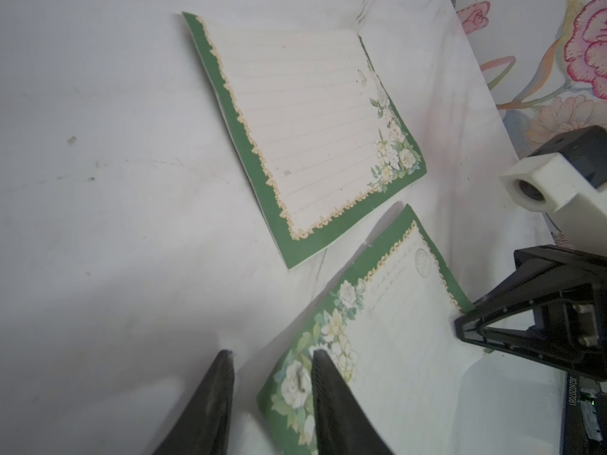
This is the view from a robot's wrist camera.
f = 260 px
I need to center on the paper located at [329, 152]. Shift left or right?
Right

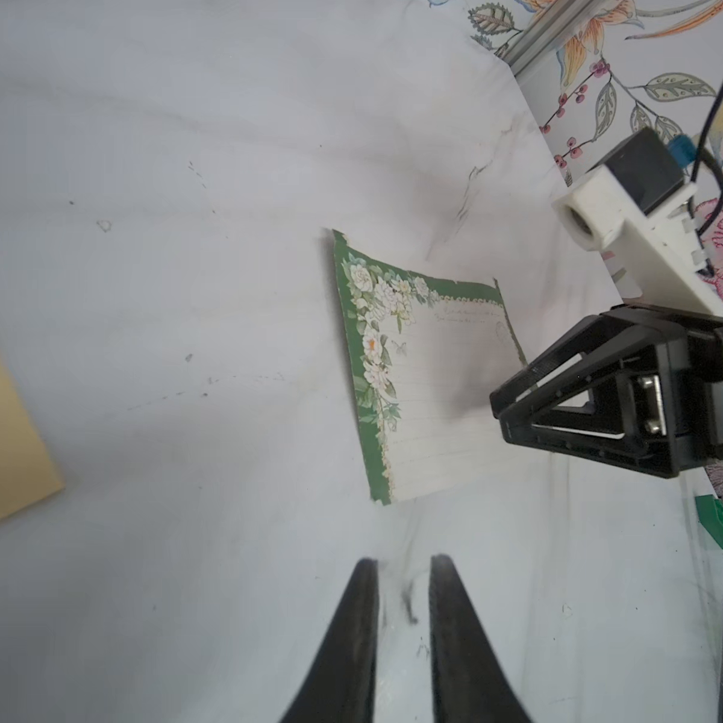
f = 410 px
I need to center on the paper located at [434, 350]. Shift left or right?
Right

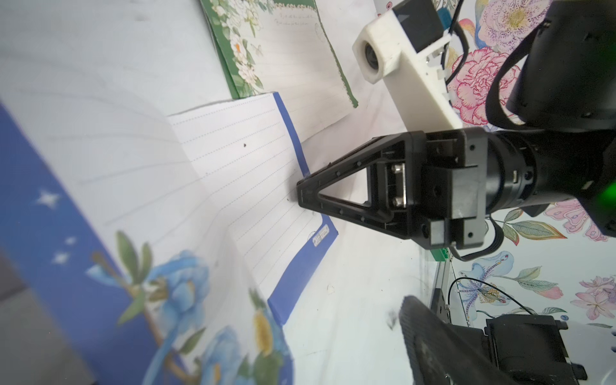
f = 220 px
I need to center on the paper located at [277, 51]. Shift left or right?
Left

